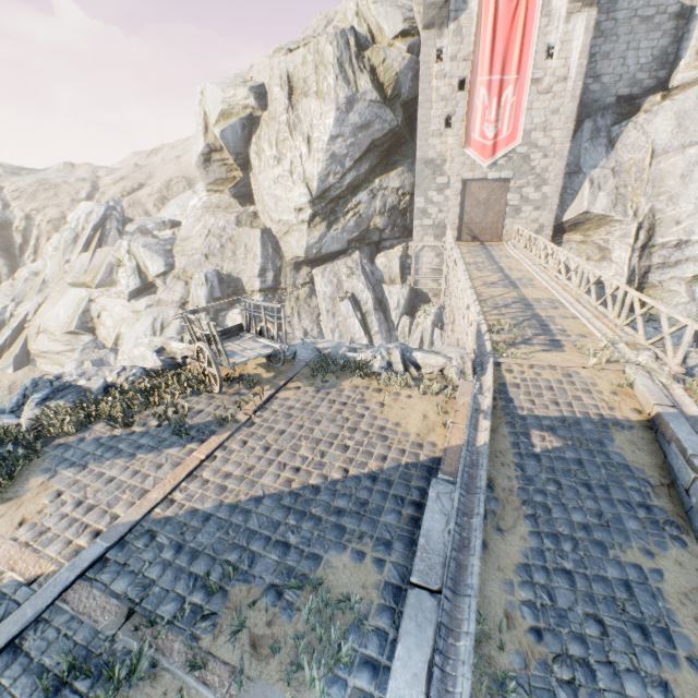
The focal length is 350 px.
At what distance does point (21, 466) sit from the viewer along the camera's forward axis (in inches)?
231

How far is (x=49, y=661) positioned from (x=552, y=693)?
17.6 feet

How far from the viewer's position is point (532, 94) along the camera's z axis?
20.3 meters

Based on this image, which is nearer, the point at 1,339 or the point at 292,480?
the point at 292,480

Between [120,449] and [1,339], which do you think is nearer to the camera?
[120,449]

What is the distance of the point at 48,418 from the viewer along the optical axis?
6906 mm

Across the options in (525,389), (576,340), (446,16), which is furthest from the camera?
(446,16)

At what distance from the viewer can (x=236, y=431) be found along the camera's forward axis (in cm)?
666

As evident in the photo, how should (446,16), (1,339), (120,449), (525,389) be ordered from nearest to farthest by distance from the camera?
(120,449)
(525,389)
(446,16)
(1,339)

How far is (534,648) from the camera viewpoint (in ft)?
13.9

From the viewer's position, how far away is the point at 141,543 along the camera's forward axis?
4.63 meters

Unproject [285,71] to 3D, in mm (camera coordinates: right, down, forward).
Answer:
(-4576, -19908, 25031)

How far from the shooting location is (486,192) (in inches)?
908

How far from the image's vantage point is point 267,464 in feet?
19.2

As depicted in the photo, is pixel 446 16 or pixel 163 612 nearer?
pixel 163 612

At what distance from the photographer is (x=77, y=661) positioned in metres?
3.40

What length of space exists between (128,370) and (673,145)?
29.0m

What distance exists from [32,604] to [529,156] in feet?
89.7

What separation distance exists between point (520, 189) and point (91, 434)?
25369 millimetres

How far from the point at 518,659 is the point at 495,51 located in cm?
2642

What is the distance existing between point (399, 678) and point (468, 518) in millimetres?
2091

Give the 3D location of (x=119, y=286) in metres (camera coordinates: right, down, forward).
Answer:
(-18.56, -5.07, 28.22)

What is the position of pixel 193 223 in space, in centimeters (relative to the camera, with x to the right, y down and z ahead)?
(-1364, -1106, 3064)
